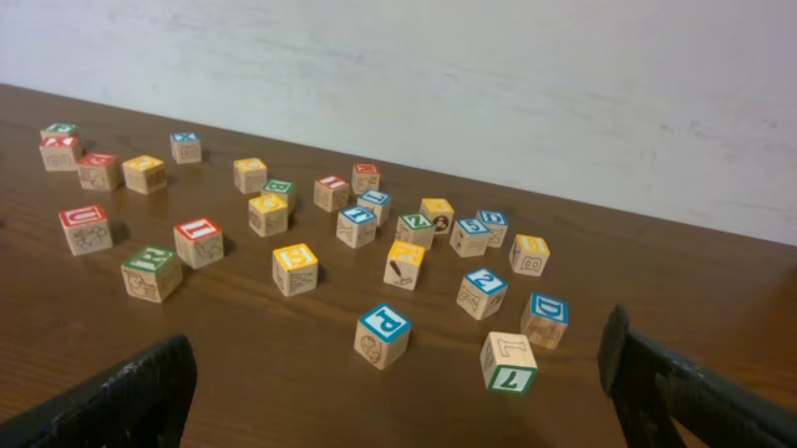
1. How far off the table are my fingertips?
170 millimeters
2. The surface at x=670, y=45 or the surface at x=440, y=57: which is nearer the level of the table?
the surface at x=440, y=57
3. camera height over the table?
248 millimeters
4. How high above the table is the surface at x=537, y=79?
161 millimeters
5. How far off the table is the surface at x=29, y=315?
0 millimeters
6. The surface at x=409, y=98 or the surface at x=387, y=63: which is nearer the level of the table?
the surface at x=409, y=98
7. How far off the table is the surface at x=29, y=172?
0 millimeters
